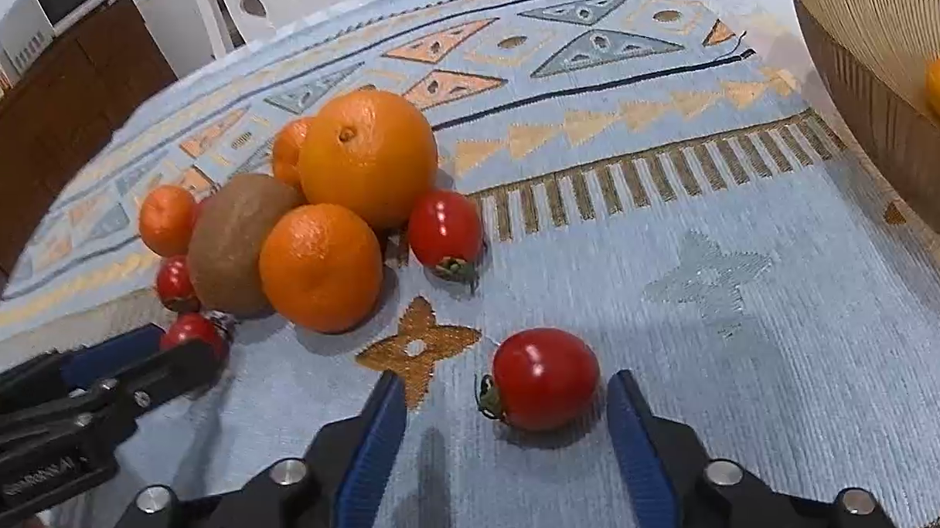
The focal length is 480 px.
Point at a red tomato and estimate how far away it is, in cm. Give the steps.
Pixel: (544, 375)
Edges: (493, 361), (593, 399)
Apparent size = sqrt((593 - 493)**2 + (399 - 361)**2) = 107 px
True size ~ 2.8 cm
Distance from the camera = focal length * true size / apparent size = 480 * 2.8 / 107 = 12.6 cm
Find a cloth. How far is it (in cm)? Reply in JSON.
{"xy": [673, 211], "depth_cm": 16.5}
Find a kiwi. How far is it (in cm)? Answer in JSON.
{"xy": [240, 215], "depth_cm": 16.3}
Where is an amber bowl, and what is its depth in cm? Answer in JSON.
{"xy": [875, 13], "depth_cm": 18.7}
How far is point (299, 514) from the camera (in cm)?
6.9
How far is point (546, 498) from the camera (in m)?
0.116
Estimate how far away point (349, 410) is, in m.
0.148
